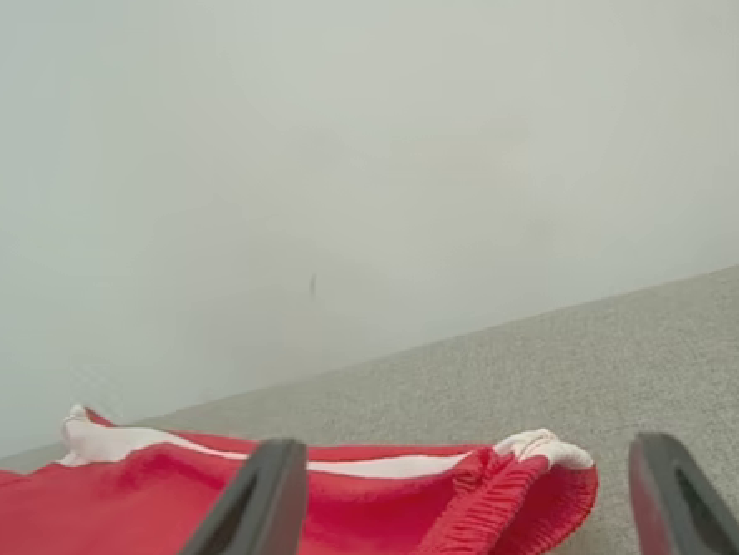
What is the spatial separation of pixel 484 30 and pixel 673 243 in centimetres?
20.4

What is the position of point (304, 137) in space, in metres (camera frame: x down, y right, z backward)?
(-0.097, -0.043, -0.620)

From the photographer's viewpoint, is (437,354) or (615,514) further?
(437,354)

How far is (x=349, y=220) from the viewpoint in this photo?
2.084 feet

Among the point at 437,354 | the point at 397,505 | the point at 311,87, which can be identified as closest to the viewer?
the point at 397,505

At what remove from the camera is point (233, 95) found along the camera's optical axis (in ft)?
2.030

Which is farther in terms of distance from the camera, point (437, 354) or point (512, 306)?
point (512, 306)

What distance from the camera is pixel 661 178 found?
1.953ft

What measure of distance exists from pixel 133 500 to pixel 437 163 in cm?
35.6

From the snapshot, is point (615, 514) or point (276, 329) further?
point (276, 329)

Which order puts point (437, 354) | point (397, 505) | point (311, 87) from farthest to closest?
point (311, 87), point (437, 354), point (397, 505)

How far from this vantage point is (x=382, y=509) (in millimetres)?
236

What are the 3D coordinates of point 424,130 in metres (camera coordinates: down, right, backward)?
(-0.103, 0.041, -0.609)

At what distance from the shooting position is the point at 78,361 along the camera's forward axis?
698 mm

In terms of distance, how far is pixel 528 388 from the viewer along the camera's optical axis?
0.359 meters

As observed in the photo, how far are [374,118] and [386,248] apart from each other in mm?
93

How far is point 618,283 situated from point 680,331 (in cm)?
25.9

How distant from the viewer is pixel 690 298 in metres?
0.409

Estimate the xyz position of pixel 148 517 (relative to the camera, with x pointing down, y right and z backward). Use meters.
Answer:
(0.093, -0.086, -0.321)

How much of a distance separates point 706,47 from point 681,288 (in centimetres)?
22.1

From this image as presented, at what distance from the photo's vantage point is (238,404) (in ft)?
1.507

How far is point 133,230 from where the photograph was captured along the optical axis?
65.7 cm

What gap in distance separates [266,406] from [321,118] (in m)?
0.252
